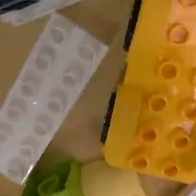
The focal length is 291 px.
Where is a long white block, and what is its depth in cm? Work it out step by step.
Location: (42, 96)
Edge pixels: (14, 83), (65, 115)
Size in pixels = sqrt((65 - 14)^2 + (115 - 83)^2) = 60 px
Actual size ≈ 3.2 cm
Distance from the camera = focal length * actual size / size in pixels = 291 * 3.2 / 60 = 15.5 cm
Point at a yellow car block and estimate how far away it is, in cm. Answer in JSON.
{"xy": [170, 77], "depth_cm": 12.6}
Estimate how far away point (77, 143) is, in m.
0.172
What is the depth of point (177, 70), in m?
0.124
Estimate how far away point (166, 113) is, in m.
0.131
